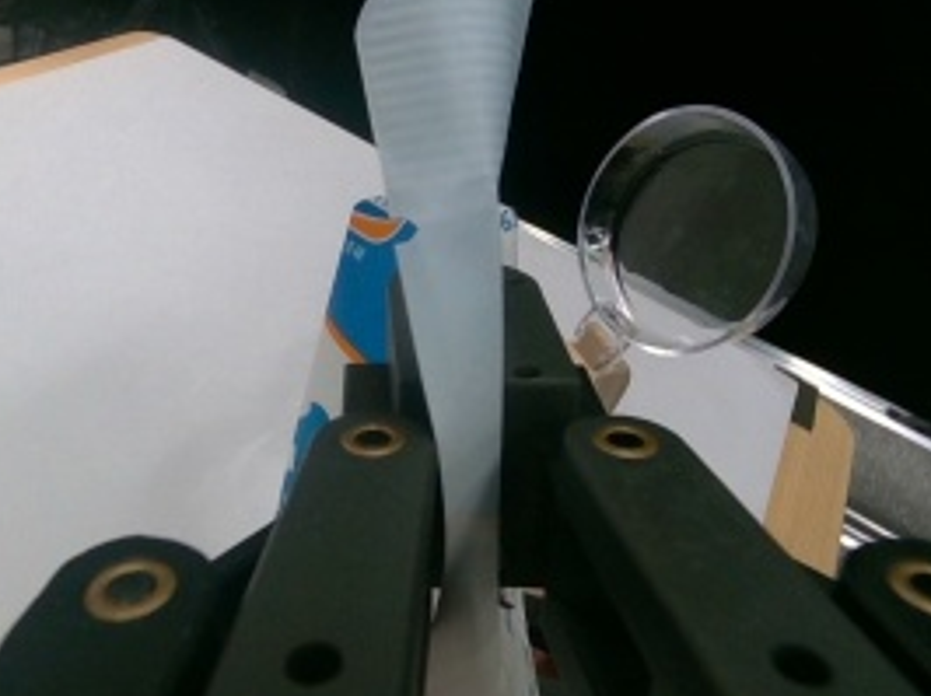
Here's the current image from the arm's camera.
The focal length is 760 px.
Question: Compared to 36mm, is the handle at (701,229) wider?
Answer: Yes

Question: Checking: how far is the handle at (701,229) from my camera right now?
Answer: 254mm

